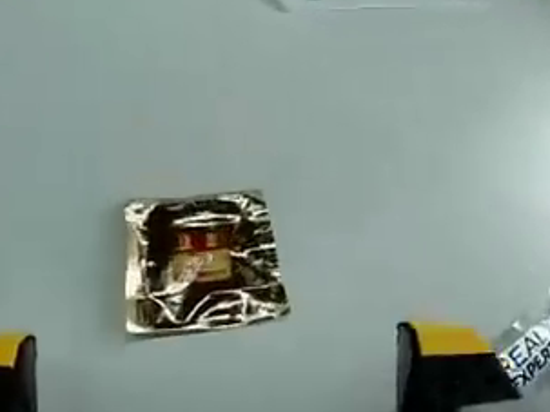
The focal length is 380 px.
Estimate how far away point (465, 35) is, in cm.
30.0
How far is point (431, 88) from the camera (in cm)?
23.8
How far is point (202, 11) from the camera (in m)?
0.29
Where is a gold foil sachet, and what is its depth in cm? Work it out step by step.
Location: (202, 264)
Endpoints: (126, 270), (276, 256)
Apparent size = √((276 - 126)² + (270 - 256)²) = 151 px
Real size ≈ 6.2 cm
Depth = focal length × real size / apparent size = 380 × 6.2 / 151 = 15.6 cm
